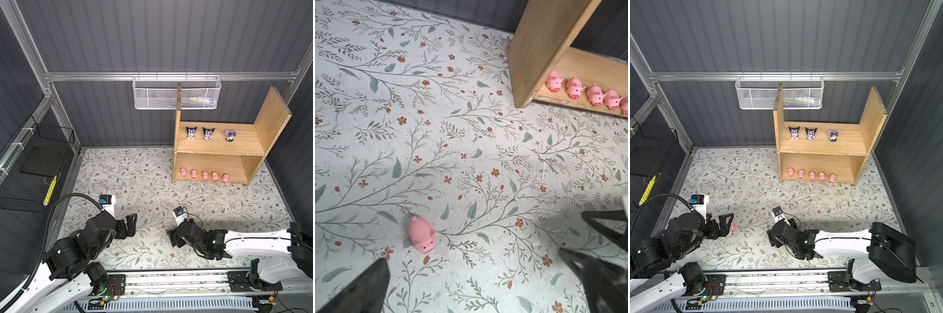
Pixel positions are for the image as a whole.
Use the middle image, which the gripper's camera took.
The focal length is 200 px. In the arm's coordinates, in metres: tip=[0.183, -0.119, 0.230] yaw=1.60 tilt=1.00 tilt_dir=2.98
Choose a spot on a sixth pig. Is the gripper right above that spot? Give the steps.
Sixth pig: at (422, 235)
Where the gripper would land: (438, 273)
Error right in the picture ≈ -0.030 m
Error up in the picture ≈ 0.043 m
Picture right, in the arm's axes = (cos(yaw), sin(yaw)) = (cos(1.60), sin(1.60)) = (-0.029, 1.000)
Picture up, in the arm's axes = (-sin(yaw), cos(yaw)) = (-1.000, -0.029)
Move = error right × picture right + error up × picture up = -0.030 × (-0.029, 1.000) + 0.043 × (-1.000, -0.029) = (-0.042, -0.031) m
Goal = tip + move = (0.183, -0.119) + (-0.042, -0.031) = (0.141, -0.150) m
Length of the move = √((-0.042)² + (-0.031)²) = 0.052 m
Lined up (within 0.02 m)? 0.052 ≥ 0.02, so no
